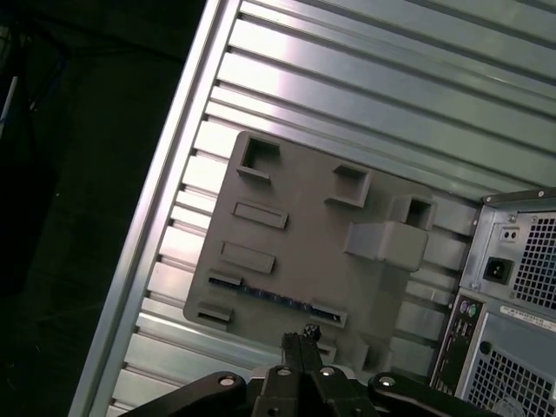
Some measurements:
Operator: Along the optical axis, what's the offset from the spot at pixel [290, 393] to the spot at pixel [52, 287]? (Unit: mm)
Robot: Approx. 1071 mm.
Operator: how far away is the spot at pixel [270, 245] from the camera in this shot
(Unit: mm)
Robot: Approx. 360 mm.
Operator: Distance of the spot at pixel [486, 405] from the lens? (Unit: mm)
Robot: Approx. 275 mm.
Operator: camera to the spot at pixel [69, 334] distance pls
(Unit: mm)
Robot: Approx. 1164 mm.
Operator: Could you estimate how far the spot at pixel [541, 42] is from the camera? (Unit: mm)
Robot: Approx. 381 mm.
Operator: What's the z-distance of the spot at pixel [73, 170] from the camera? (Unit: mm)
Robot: Approx. 1185 mm.
